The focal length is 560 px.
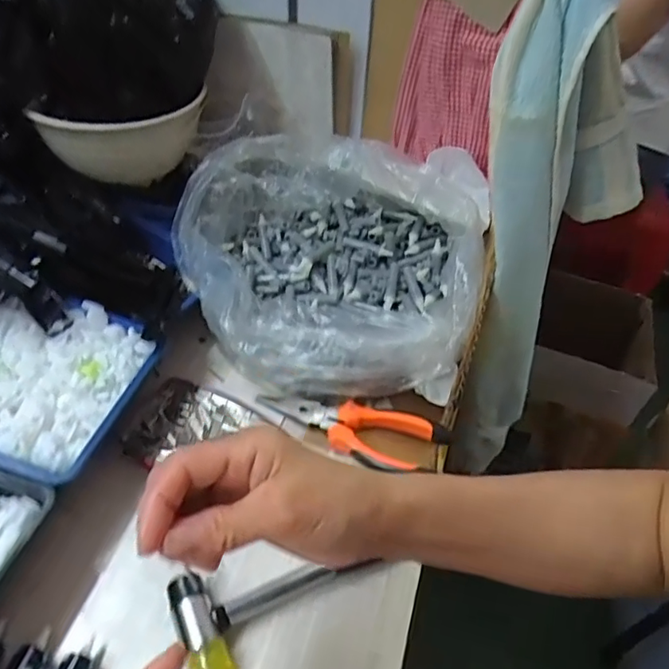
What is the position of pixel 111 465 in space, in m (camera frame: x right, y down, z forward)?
(-0.162, 0.096, 0.407)

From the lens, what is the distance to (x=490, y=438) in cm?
58.4

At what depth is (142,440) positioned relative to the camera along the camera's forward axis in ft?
1.421

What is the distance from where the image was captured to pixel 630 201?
457 mm

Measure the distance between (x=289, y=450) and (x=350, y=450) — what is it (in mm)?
170

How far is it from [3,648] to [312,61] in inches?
20.19

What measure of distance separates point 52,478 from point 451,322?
302mm

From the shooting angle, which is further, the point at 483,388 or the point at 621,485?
the point at 483,388

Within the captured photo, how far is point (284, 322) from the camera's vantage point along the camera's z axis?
1.494 feet

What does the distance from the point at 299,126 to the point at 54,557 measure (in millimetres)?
457

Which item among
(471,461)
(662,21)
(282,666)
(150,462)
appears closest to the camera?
(282,666)

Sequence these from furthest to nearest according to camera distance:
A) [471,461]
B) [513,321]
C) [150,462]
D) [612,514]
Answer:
[471,461] → [513,321] → [150,462] → [612,514]

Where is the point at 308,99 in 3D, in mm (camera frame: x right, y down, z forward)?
(-26, -237, 563)

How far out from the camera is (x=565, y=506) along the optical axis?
1.015 ft

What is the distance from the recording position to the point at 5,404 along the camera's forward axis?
0.393 metres

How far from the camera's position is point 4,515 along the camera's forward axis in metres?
0.336

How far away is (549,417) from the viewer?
98.3 centimetres

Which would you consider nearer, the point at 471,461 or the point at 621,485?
the point at 621,485

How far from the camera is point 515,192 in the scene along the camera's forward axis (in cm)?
41.4

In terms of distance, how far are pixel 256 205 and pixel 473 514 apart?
0.373m

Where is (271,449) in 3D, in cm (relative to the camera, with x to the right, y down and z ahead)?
(-2.9, 5.3, 25.7)

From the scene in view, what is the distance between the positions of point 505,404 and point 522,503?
0.881 ft

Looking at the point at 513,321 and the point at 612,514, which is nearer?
the point at 612,514
